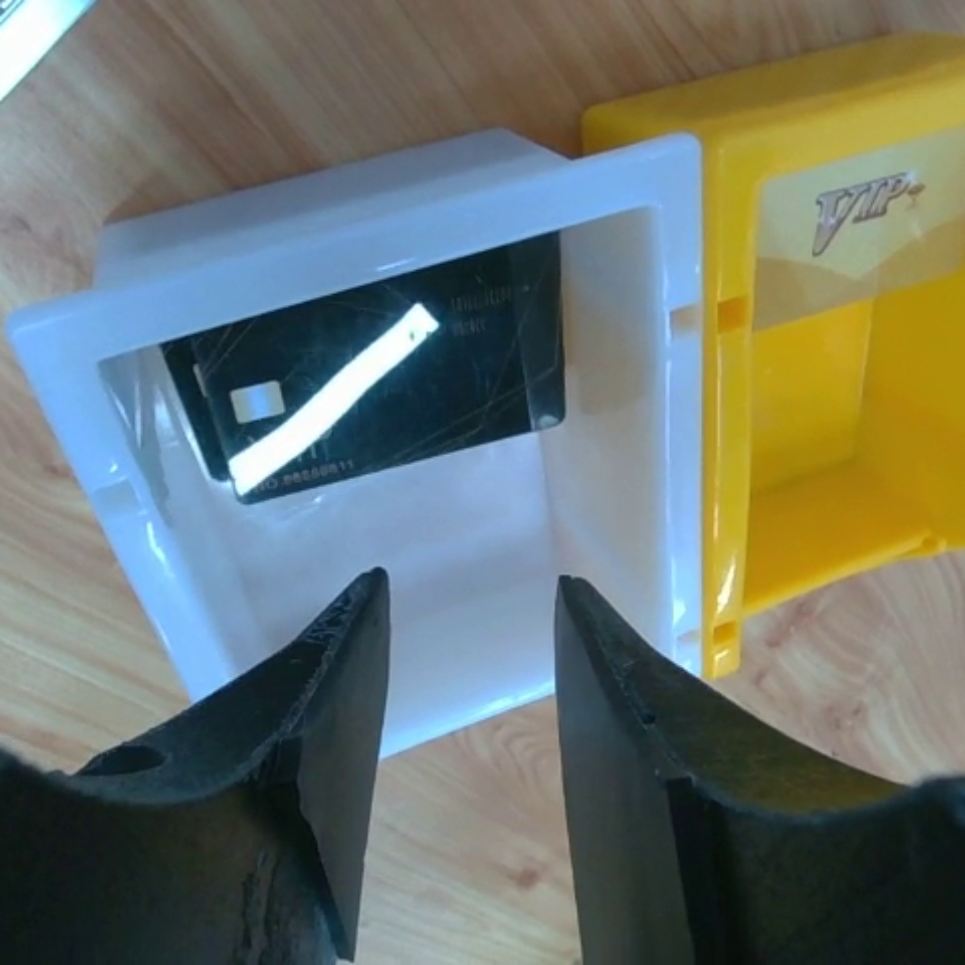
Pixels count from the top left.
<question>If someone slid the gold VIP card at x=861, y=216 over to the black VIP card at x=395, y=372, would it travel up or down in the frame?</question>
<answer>Down.</answer>
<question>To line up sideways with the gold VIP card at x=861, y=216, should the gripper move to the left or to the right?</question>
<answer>Right.</answer>
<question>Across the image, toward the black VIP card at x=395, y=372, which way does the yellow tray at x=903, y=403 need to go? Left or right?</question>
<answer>Left.</answer>
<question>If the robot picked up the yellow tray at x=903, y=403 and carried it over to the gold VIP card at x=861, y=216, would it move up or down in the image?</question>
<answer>Up.</answer>
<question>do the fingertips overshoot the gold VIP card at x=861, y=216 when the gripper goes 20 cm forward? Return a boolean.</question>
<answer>True</answer>
